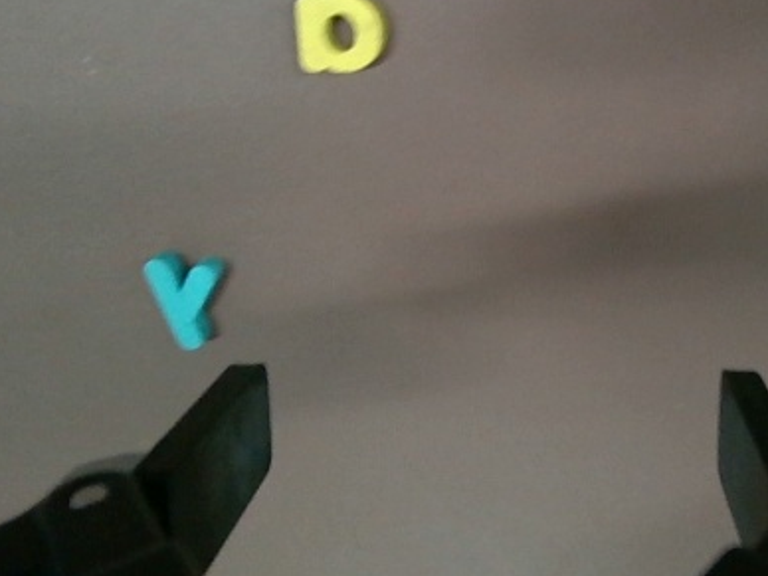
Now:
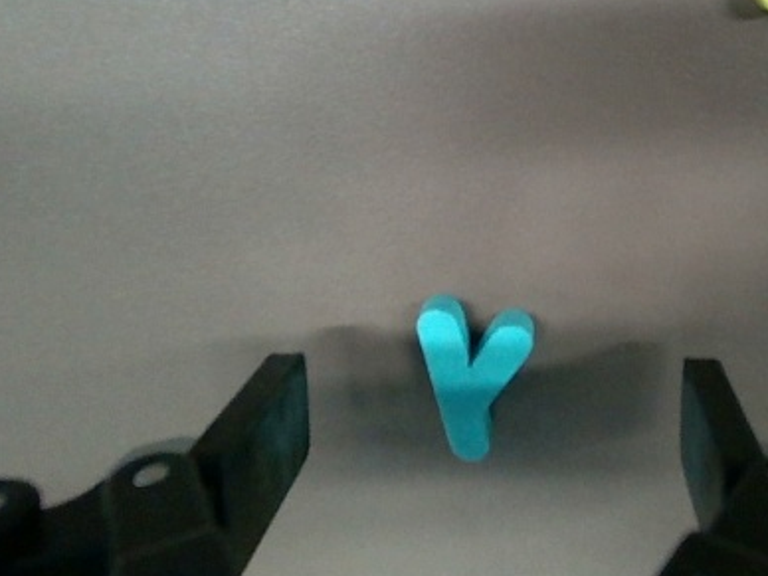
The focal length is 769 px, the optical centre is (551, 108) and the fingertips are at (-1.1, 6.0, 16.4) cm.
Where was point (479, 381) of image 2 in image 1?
[186, 301]
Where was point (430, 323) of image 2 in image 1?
[151, 269]
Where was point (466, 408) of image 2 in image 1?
[182, 318]
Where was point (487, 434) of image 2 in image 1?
[200, 332]
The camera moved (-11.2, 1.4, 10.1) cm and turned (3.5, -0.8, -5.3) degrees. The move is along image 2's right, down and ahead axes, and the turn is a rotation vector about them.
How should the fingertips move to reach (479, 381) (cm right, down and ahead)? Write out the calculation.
Match in image 1: (186, 301)
Lens distortion: small
Corrected for the turn = (186, 301) rotated by (-3.5, 0.8, 5.3) degrees = (175, 316)
Shift in x = 175 - 479 = -304 px
Pixels from centre = 175 - 551 = -376 px
Depth = (focal length · move right - pixels from centre · move ahead) / shift = (769 · (-11.2) - (-376) · 10.1) / (-304) = (-8612.8 - (-3797.6)) / (-304) = -4815.2 / (-304) = 15.8 cm
Right of the camera = (x - centre x) · depth / focal length = (479 - 551) · 15.8 / 769 = -1.5 cm
Down from the camera = (y - centre y) · depth / focal length = (381 - 108) · 15.8 / 769 = 5.6 cm
From the fingertips = (right, down, depth) - fingertips = (-1.5, 5.6, 15.8) - (-1.1, 6.0, 16.4) = (-0.4, -0.4, -0.6) cm
Would the fingertips close on that exact spot? yes
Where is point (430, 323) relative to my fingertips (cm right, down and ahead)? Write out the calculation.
Match in image 1: (151, 269)
Lens distortion: small
Corrected for the turn = (151, 269) rotated by (-3.5, 0.8, 5.3) degrees = (144, 280)
Shift in x = 144 - 430 = -286 px
Pixels from centre = 144 - 551 = -407 px
Depth = (focal length · move right - pixels from centre · move ahead) / shift = (769 · (-11.2) - (-407) · 10.1) / (-286) = (-8612.8 - (-4110.7)) / (-286) = -4502.1 / (-286) = 15.7 cm
Right of the camera = (x - centre x) · depth / focal length = (430 - 551) · 15.7 / 769 = -2.5 cm
Down from the camera = (y - centre y) · depth / focal length = (323 - 108) · 15.7 / 769 = 4.4 cm
From the fingertips = (right, down, depth) - fingertips = (-2.5, 4.4, 15.7) - (-1.1, 6.0, 16.4) = (-1.4, -1.6, -0.7) cm
Would the fingertips close on that exact spot? maybe
